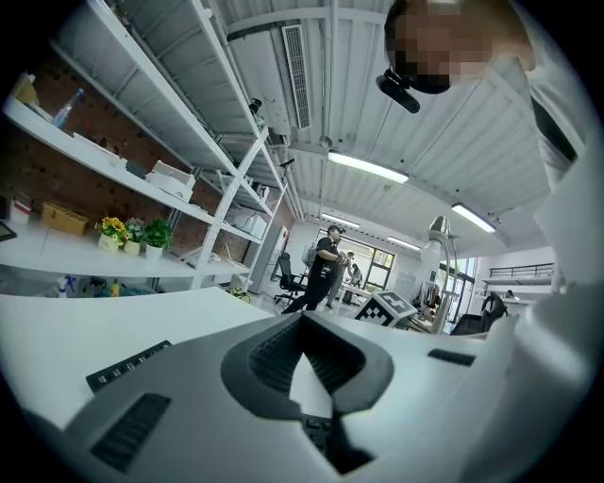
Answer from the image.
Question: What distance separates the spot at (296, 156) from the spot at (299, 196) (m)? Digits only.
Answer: 1.56

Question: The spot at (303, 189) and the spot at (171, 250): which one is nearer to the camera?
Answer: spot at (171, 250)

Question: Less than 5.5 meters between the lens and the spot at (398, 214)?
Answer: Yes

